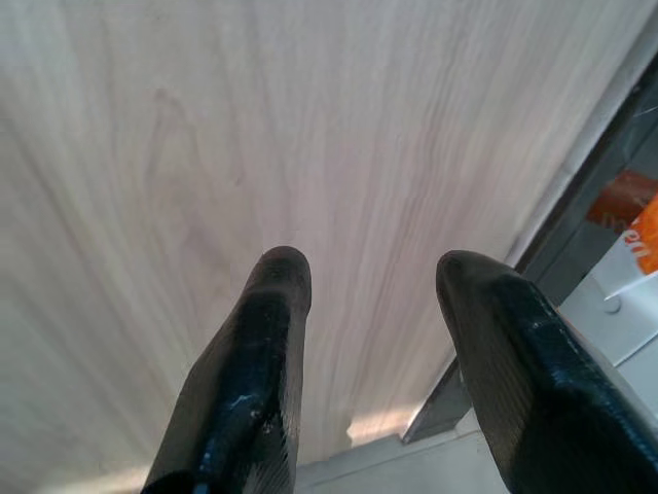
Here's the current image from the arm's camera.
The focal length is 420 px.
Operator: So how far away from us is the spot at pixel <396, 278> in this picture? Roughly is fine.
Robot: 33 centimetres from the camera.
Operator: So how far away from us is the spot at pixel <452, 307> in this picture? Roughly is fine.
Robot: 9 centimetres from the camera.
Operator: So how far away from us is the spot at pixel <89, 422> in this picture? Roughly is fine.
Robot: 34 centimetres from the camera.
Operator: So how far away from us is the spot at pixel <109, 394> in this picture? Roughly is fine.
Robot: 32 centimetres from the camera.
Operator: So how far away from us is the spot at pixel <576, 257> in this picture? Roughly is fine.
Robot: 40 centimetres from the camera.
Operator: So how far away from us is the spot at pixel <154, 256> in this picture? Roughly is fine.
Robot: 24 centimetres from the camera.
